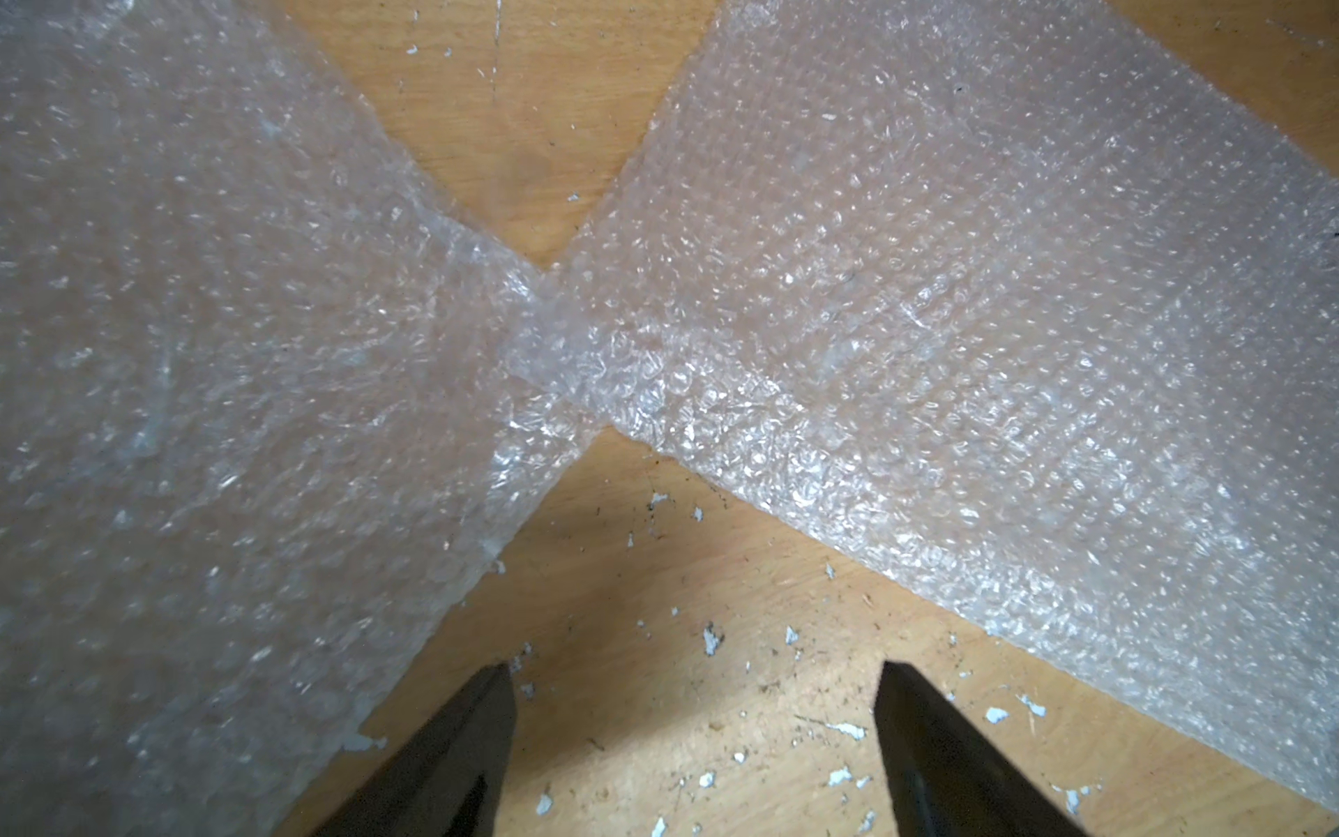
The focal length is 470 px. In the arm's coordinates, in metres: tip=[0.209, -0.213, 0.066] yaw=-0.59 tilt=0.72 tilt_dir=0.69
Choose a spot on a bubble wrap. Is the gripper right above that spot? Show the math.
Bubble wrap: pixel (946, 280)
Where the gripper would land: (634, 628)
Gap right in the picture: about 0.125 m
Gap up in the picture: about 0.121 m
Picture right, in the arm's axes = (cos(yaw), sin(yaw)) = (cos(-0.59), sin(-0.59)) = (0.831, -0.556)
Picture up, in the arm's axes = (-sin(yaw), cos(yaw)) = (0.556, 0.831)
Move = gap right * picture right + gap up * picture up = 0.125 * (0.831, -0.556) + 0.121 * (0.556, 0.831) = (0.171, 0.031) m
New position = tip + move = (0.209, -0.213) + (0.171, 0.031) = (0.380, -0.182) m
Length of the move = sqrt(0.171^2 + 0.031^2) = 0.174 m
Lined up (within 0.02 m)? 0.174 >= 0.02, so no
